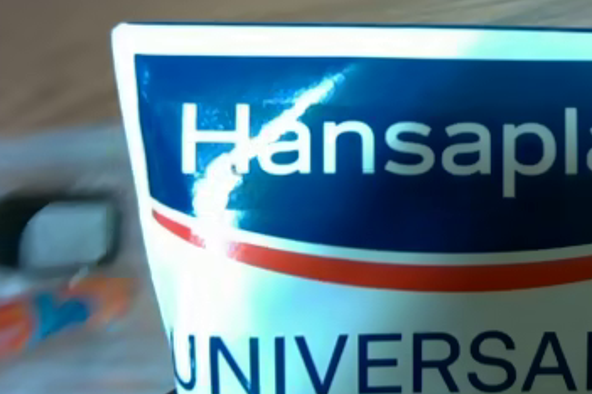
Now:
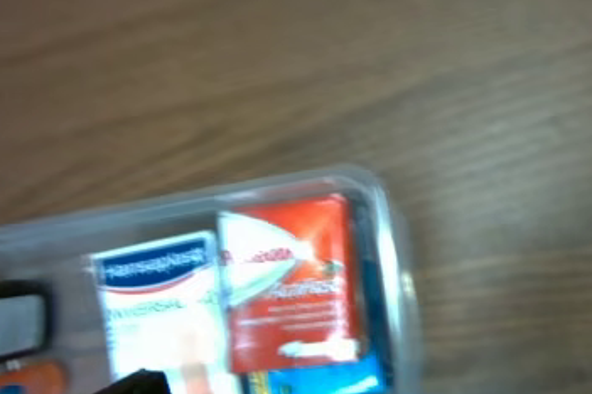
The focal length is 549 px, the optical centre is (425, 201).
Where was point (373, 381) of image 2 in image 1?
hidden
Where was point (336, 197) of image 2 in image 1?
hidden
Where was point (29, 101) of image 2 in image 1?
[100, 0]
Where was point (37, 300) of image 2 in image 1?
[107, 212]
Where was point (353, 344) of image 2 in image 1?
hidden
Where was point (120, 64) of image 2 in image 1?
out of view
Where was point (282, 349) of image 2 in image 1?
hidden
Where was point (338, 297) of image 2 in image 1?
hidden
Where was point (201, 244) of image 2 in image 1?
hidden
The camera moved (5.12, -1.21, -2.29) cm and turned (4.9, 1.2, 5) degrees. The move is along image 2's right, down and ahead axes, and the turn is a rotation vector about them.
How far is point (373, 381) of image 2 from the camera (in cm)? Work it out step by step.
In image 1: hidden, so can't triangulate
Depth ≈ 30.7 cm
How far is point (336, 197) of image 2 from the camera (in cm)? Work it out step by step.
In image 1: hidden, so can't triangulate
Depth ≈ 28.9 cm
